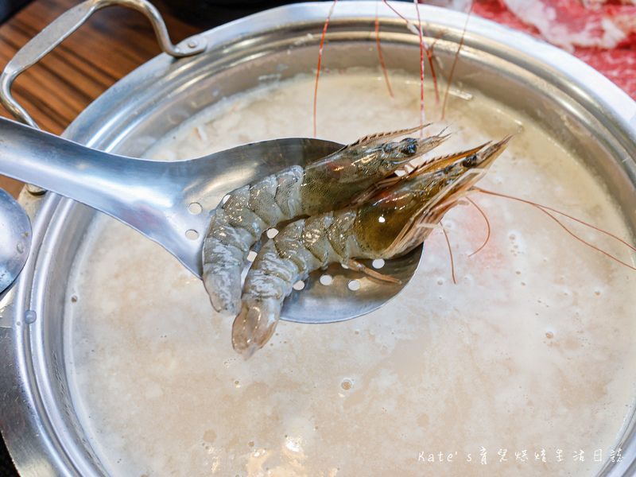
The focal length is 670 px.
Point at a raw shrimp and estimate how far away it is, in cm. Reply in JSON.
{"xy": [354, 236], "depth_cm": 25.9}
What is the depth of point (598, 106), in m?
0.29
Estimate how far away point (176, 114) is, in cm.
32.4
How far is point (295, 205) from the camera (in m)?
0.27
